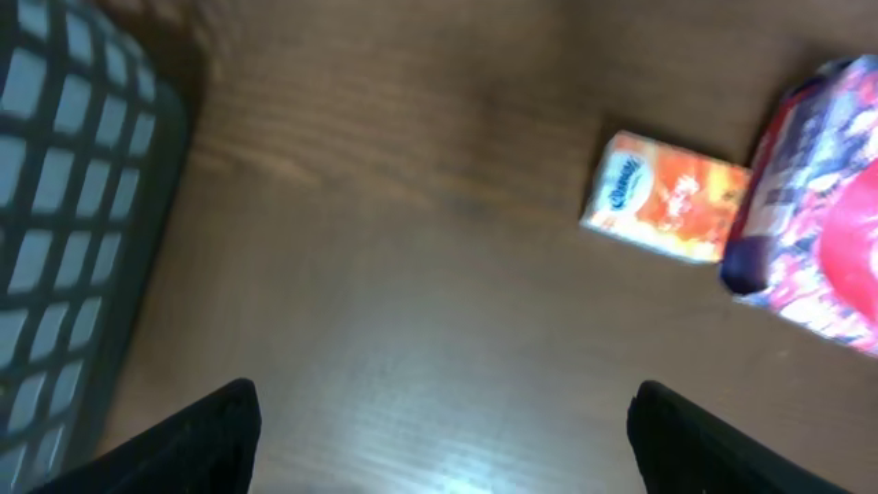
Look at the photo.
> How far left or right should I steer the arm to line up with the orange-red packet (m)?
0.122 m right
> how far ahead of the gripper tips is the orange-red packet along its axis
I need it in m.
0.156 m
